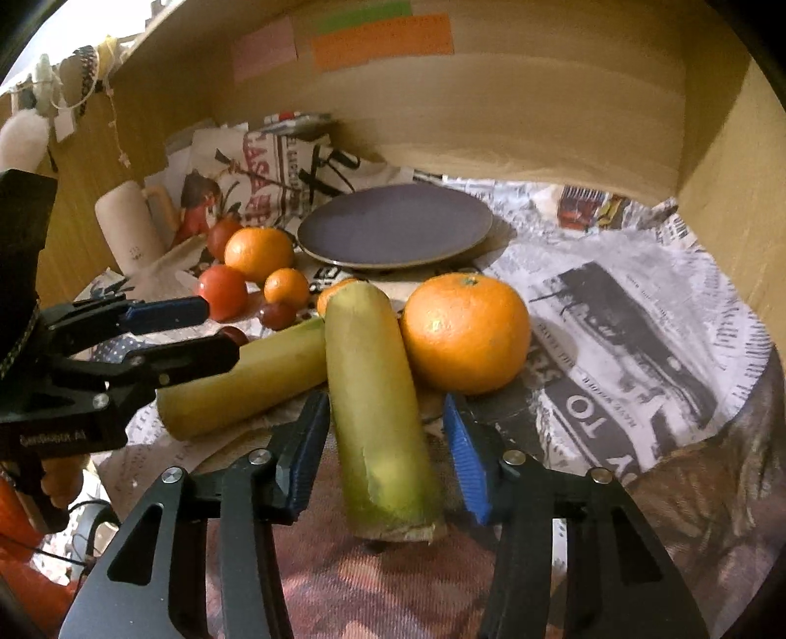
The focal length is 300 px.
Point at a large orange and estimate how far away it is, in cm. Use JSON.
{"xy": [465, 327], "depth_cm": 12.1}
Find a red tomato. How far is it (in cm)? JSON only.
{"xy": [222, 285], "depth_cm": 20.5}
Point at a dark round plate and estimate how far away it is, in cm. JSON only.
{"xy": [399, 225], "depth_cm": 29.2}
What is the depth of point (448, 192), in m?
0.318
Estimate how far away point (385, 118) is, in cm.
34.9
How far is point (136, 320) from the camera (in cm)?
12.7
